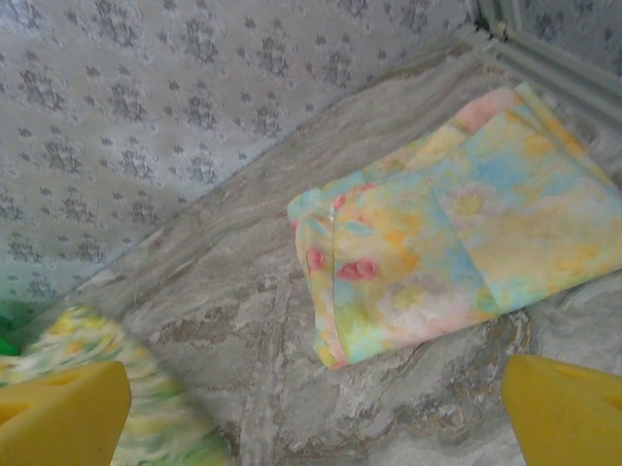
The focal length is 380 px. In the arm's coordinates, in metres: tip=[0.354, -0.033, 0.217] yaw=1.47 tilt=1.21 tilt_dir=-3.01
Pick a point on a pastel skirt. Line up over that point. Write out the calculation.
Pastel skirt: pixel (437, 242)
Where the gripper would land: below the image
Error right in the image ≈ 0.013 m
Error up in the image ≈ 0.150 m
Image right, in the arm's axes = (cos(yaw), sin(yaw)) = (cos(1.47), sin(1.47)) = (0.101, 0.995)
Image up, in the arm's axes = (-sin(yaw), cos(yaw)) = (-0.995, 0.101)
Move = error right · image right + error up · image up = 0.013 · (0.101, 0.995) + 0.150 · (-0.995, 0.101) = (-0.148, 0.028) m
New position = tip + move = (0.354, -0.033) + (-0.148, 0.028) = (0.206, -0.005) m
Distance to move = √((-0.148)² + 0.028²) = 0.151 m
Lined up already (within 0.02 m)? 0.151 ≥ 0.02, so no
